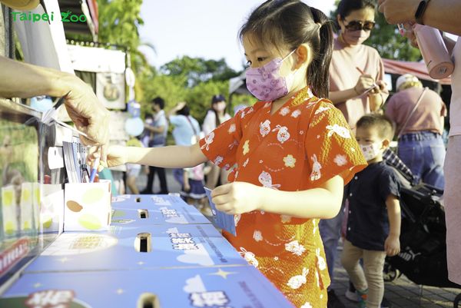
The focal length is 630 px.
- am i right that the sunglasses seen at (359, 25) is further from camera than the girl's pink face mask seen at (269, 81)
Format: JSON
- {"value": true}
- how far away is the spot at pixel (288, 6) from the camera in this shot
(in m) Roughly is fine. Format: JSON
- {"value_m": 1.5}
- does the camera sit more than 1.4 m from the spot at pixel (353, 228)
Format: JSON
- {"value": true}
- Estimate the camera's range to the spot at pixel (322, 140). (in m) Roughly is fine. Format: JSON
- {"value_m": 1.4}
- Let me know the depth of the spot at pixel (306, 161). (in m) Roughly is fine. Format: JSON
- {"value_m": 1.4}
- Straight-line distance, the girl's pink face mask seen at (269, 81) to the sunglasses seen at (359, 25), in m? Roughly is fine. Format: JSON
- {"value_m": 1.0}
